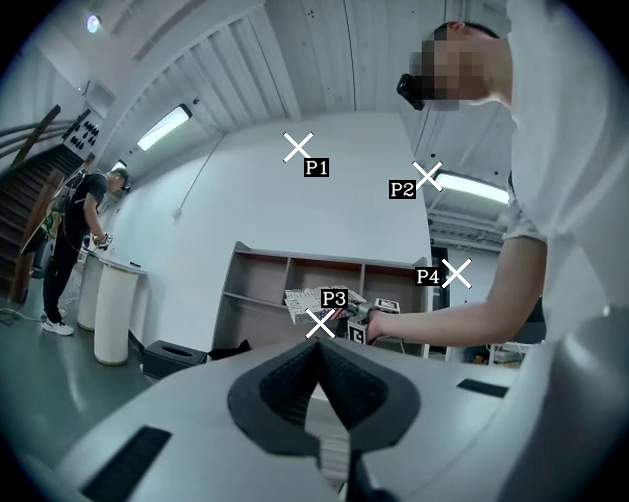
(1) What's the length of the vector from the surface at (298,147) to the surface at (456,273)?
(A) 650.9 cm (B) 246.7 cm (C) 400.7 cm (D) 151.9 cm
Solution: C
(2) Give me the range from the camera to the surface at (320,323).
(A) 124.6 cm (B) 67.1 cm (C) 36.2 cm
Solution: B
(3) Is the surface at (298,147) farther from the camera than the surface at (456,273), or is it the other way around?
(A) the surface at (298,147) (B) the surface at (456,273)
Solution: B
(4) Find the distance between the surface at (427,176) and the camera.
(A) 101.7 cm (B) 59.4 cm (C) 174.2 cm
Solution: C
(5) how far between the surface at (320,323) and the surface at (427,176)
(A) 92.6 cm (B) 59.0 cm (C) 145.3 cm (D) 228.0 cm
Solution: D
